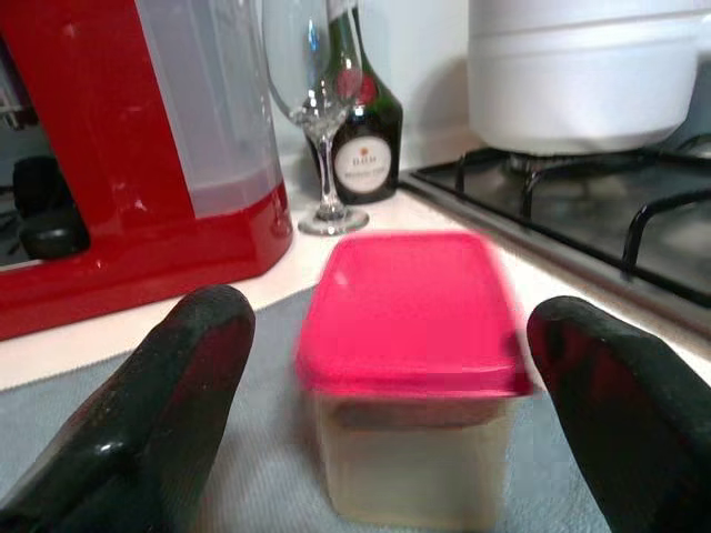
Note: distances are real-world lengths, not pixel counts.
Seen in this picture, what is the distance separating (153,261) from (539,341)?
27.0 cm

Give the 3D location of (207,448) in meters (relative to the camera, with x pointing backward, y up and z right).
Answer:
(-0.078, -0.031, -0.026)

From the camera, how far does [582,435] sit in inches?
3.18

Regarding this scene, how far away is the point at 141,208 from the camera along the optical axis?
0.286m

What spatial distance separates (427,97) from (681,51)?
10.94 inches

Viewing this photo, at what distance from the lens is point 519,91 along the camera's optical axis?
0.373 meters

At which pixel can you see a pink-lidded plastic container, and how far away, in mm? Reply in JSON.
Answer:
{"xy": [408, 366], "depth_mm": 111}

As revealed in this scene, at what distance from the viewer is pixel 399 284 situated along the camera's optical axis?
5.94 inches

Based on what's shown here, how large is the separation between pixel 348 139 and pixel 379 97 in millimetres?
53

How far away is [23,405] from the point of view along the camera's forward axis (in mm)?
219

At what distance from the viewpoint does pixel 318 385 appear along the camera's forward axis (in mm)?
114

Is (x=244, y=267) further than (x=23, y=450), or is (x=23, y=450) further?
(x=244, y=267)

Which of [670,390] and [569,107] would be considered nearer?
[670,390]

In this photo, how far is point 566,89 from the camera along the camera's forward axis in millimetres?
352

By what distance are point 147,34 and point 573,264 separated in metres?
0.284

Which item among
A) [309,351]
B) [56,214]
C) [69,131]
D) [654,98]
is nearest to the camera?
[309,351]

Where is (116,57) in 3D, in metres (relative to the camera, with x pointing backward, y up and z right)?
(-0.250, 0.117, -0.135)

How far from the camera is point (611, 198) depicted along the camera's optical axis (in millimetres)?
379
